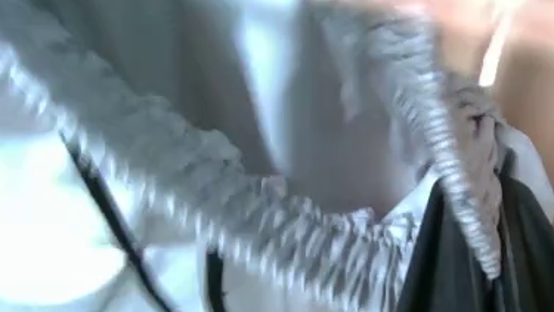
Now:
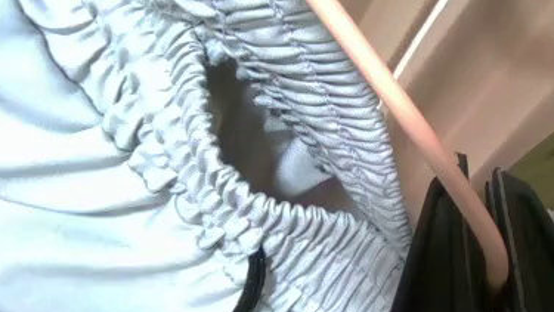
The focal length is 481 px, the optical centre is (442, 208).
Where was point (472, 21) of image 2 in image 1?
out of view
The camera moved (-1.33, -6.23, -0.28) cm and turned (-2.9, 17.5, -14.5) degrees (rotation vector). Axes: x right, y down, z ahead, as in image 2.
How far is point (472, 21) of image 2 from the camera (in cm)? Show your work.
Match in image 1: out of view, so can't triangulate
Estimated depth: about 62.0 cm
